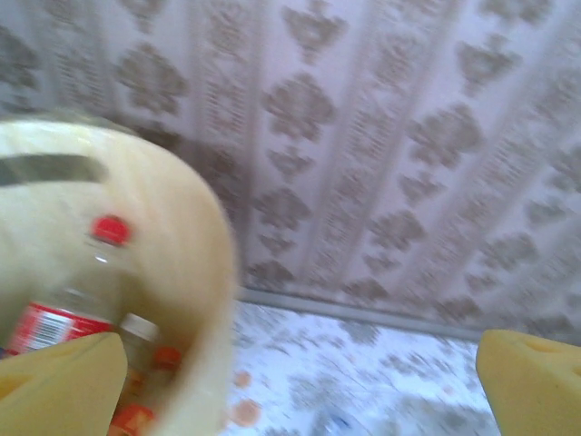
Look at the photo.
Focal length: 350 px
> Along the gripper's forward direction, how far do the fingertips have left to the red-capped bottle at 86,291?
approx. 7.1 inches
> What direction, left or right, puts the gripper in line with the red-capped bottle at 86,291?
left
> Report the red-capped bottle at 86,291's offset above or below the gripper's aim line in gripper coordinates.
down: 4.8 inches
